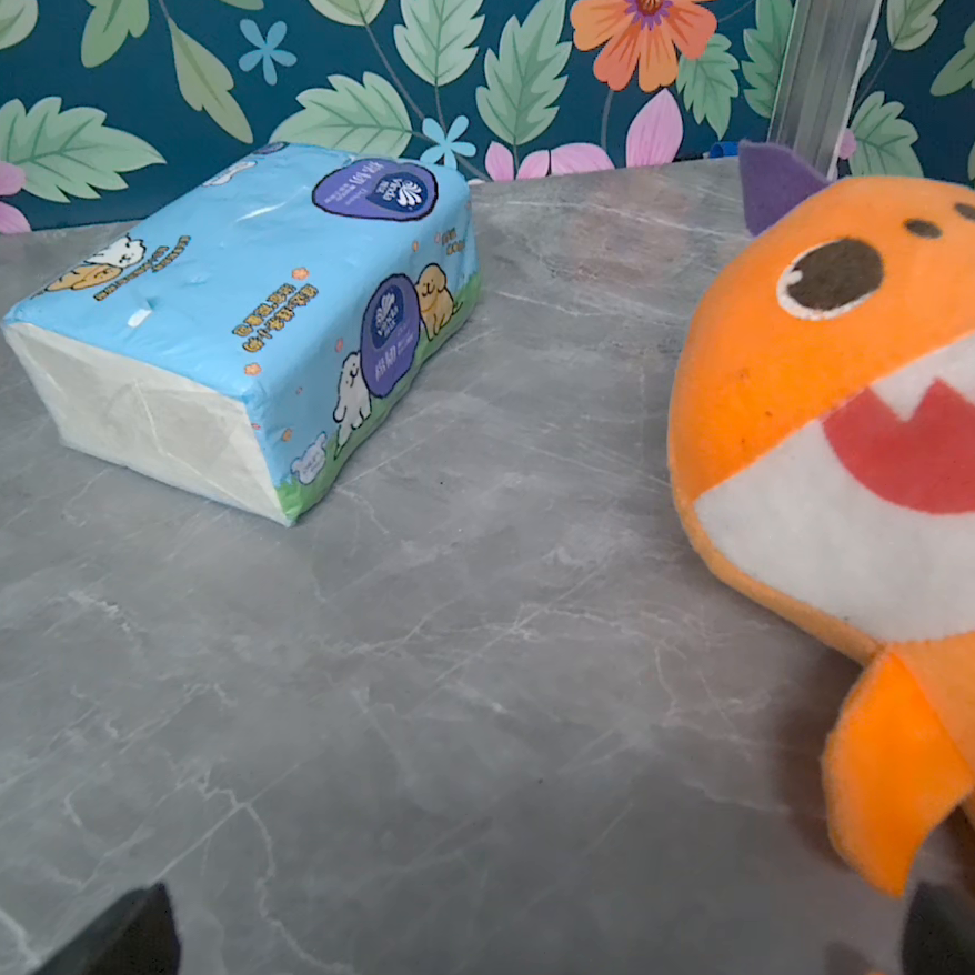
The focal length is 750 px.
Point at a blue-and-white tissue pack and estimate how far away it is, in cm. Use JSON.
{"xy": [237, 338], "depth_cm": 21.4}
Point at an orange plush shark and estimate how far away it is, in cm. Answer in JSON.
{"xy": [941, 481], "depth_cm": 15.2}
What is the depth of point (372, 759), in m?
0.194
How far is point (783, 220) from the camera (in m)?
0.198
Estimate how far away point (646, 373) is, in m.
0.301
